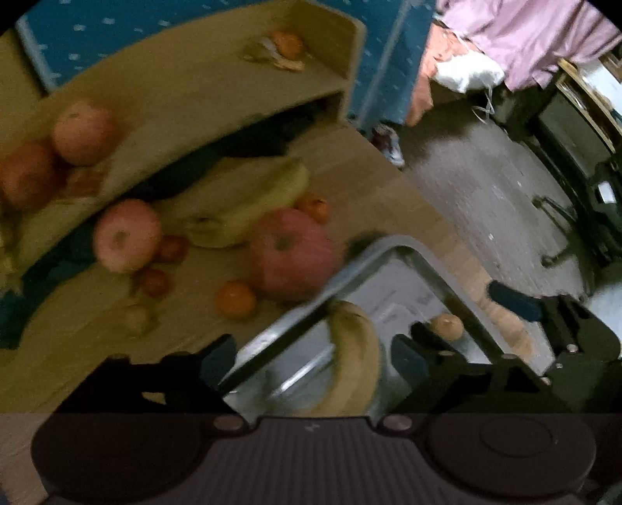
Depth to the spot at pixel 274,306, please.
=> 24.0 centimetres, roughly.
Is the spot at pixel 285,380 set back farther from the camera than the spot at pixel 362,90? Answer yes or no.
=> No.
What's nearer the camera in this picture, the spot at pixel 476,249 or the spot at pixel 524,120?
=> The spot at pixel 476,249 is closest.
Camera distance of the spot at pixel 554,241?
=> 121.5 centimetres or so.
